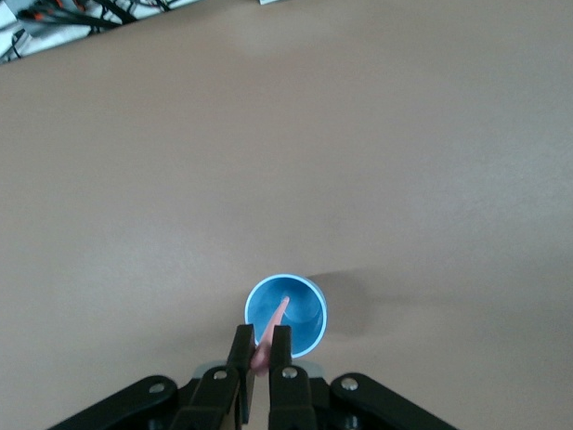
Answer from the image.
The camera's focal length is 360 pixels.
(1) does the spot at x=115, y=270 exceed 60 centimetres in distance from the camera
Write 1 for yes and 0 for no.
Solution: 0
